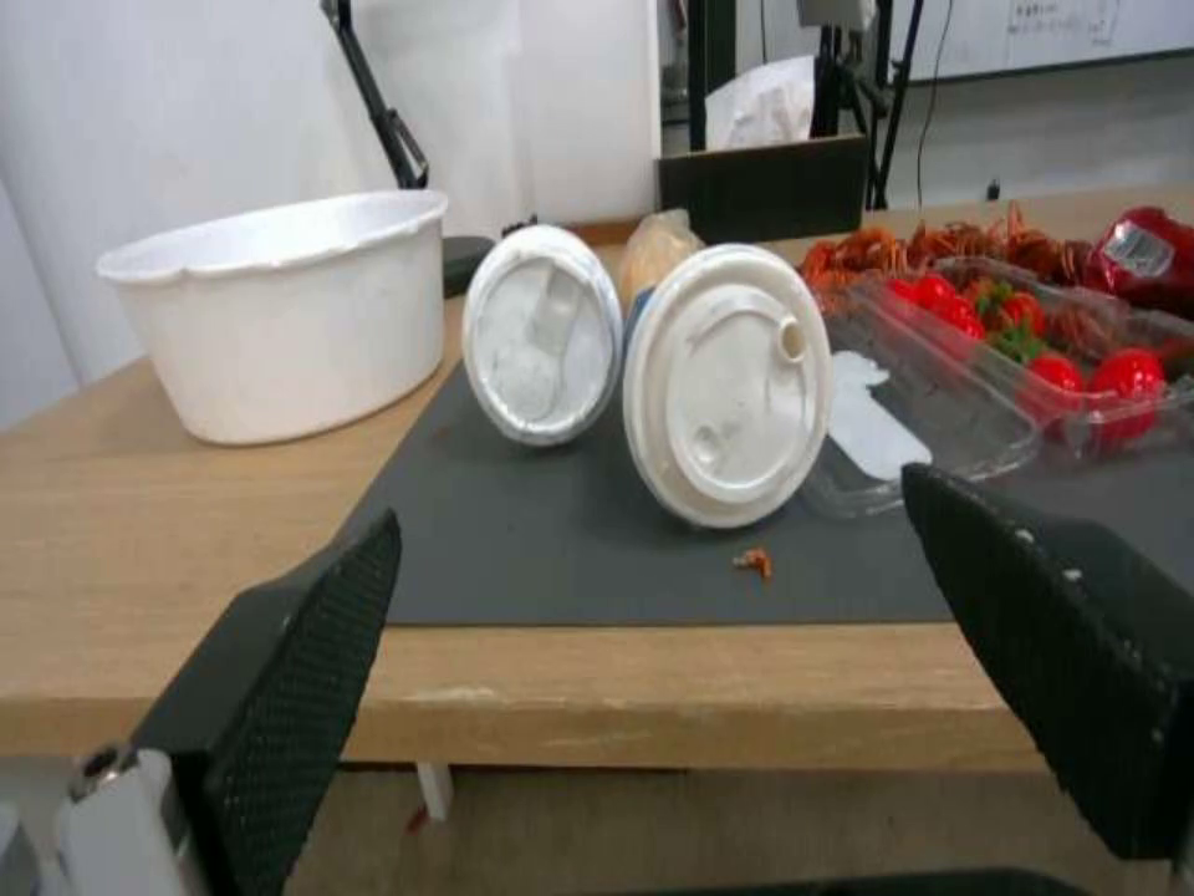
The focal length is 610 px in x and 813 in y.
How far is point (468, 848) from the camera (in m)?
1.035
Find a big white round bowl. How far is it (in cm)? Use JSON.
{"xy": [287, 319], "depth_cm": 35.5}
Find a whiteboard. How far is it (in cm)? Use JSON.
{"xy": [996, 35], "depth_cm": 218.0}
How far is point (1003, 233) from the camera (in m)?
0.495
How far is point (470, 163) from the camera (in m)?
0.777
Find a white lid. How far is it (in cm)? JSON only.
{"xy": [728, 387], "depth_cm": 23.8}
